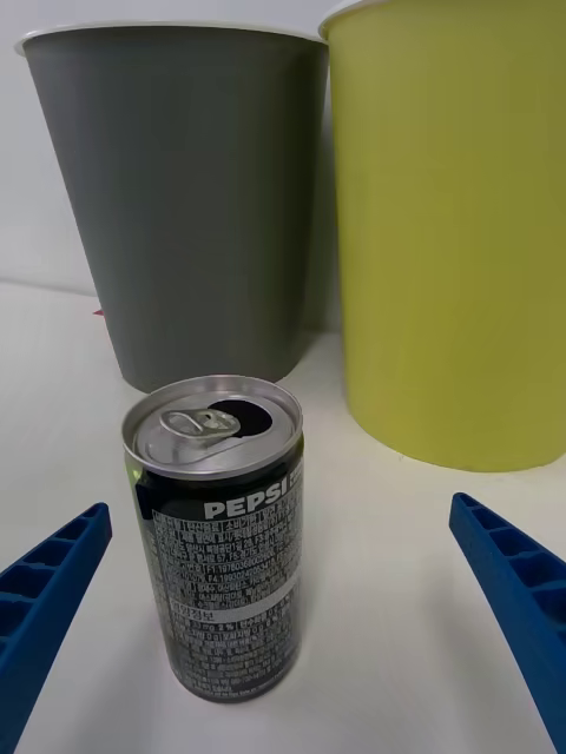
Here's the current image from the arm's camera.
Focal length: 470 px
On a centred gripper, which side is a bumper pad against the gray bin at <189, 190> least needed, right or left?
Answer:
right
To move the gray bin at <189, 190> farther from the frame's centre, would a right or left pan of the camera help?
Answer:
right
